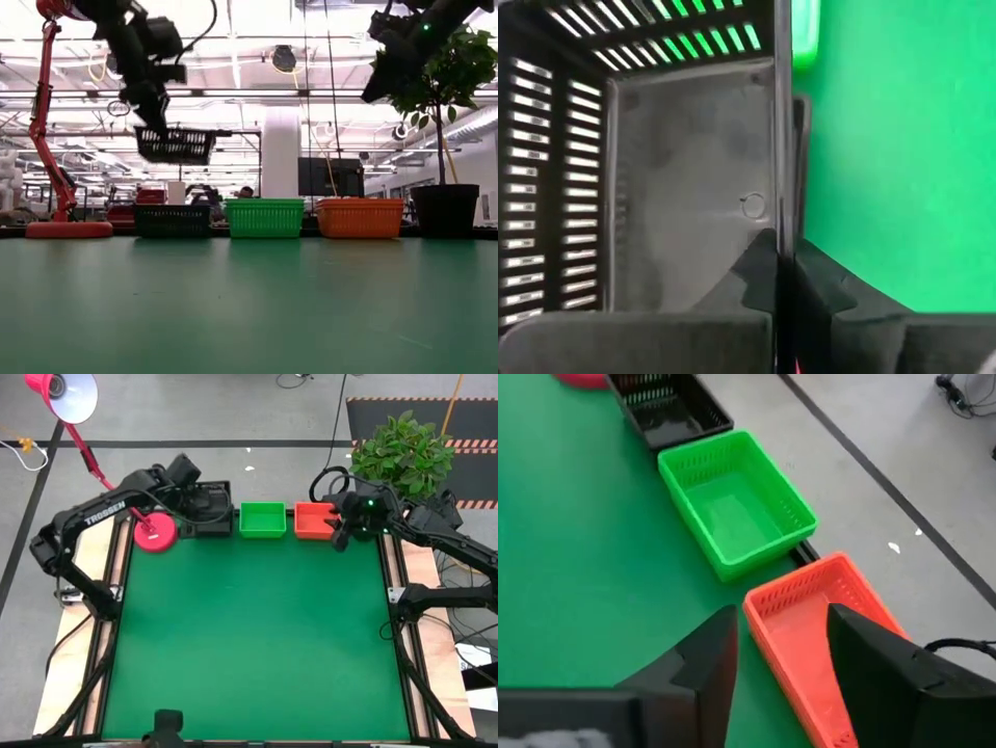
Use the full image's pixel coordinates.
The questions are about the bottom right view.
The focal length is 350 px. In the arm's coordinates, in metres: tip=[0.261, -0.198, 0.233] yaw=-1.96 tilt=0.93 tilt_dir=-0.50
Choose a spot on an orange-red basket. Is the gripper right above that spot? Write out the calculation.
Orange-red basket: pixel (817, 636)
Spot straight below the gripper: (723, 720)
Error right in the image: about 0.091 m
Error up in the image: about 0.077 m
Image right, in the arm's axes = (cos(yaw), sin(yaw)) = (cos(-1.96), sin(-1.96)) = (-0.379, -0.925)
Image up, in the arm's axes = (-sin(yaw), cos(yaw)) = (0.925, -0.379)
Move = error right * image right + error up * image up = 0.091 * (-0.379, -0.925) + 0.077 * (0.925, -0.379) = (0.037, -0.113) m
Target = tip + move = (0.261, -0.198) + (0.037, -0.113) = (0.298, -0.311) m
Length of the move = sqrt(0.037^2 + (-0.113)^2) = 0.119 m
Lined up (within 0.02 m)? 0.119 >= 0.02, so no
